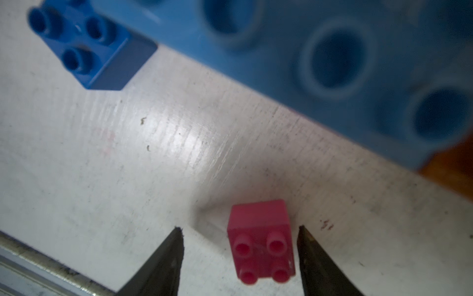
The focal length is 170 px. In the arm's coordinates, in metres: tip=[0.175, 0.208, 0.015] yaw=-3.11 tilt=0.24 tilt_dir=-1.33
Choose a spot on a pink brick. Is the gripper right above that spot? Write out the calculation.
Pink brick: at (261, 240)
Where the gripper would land: (241, 238)
Offset right in the picture ≈ 0.010 m
Offset up in the picture ≈ 0.010 m
Picture right, in the arm's axes = (cos(yaw), sin(yaw)) = (cos(-3.11), sin(-3.11)) = (-1.000, -0.032)
Picture up, in the arm's axes = (-sin(yaw), cos(yaw)) = (0.032, -1.000)
Move = offset right × picture right + offset up × picture up = 0.010 × (-1.000, -0.032) + 0.010 × (0.032, -1.000) = (-0.010, -0.010) m
Goal = tip + move = (0.175, 0.208) + (-0.010, -0.010) = (0.165, 0.198) m
Distance to move = √((-0.010)² + (-0.010)²) = 0.014 m
Lined up (within 0.02 m)? 0.014 < 0.02, so yes
